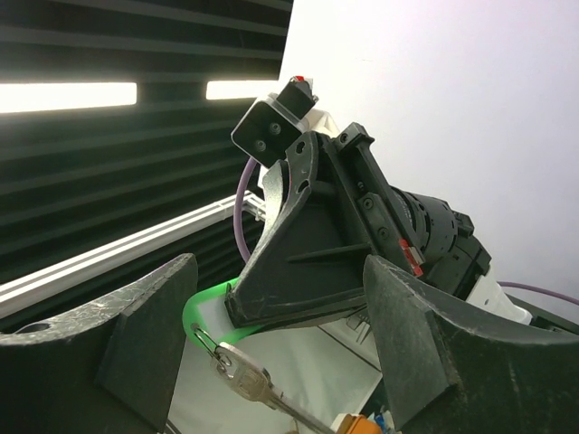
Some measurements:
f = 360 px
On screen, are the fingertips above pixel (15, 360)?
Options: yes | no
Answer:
yes
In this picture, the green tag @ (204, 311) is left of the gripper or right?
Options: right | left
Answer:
left
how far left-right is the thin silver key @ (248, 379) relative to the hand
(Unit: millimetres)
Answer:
9 millimeters left.
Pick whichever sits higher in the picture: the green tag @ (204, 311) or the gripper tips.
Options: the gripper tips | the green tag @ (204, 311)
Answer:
the gripper tips
